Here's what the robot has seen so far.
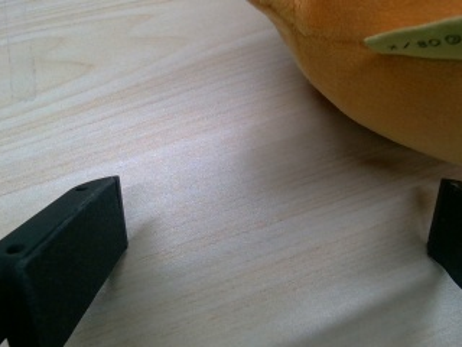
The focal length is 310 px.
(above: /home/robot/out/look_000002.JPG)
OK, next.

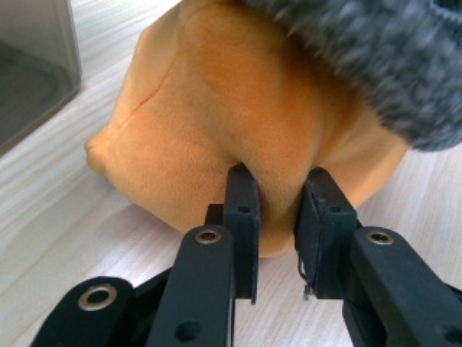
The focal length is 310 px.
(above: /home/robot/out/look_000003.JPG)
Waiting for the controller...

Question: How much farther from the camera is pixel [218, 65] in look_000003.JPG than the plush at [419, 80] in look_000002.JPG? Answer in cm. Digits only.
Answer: 2.2

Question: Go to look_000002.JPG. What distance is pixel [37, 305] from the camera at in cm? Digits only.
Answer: 5.7

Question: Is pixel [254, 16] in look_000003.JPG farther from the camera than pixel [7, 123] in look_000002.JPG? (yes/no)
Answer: No.

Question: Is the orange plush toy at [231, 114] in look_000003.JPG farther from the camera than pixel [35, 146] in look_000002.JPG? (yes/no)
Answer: No.

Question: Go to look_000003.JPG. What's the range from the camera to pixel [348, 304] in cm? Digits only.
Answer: 7.2

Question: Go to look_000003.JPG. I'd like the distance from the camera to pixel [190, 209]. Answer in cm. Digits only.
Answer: 11.6

